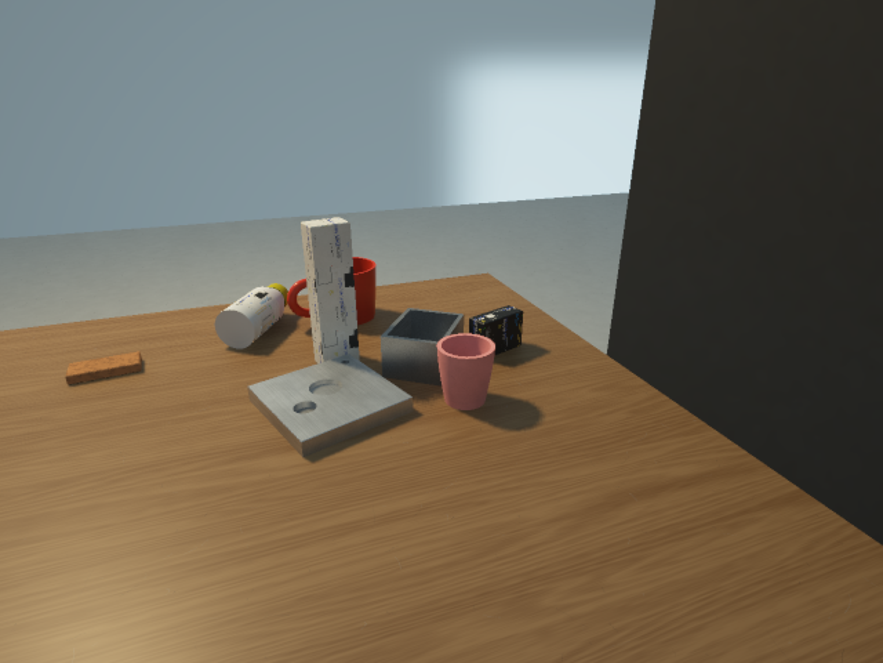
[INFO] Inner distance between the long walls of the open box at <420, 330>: 50 mm
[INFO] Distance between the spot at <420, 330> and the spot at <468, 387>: 128 mm
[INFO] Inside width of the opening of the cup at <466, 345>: 40 mm
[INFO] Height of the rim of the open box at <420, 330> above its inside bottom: 37 mm
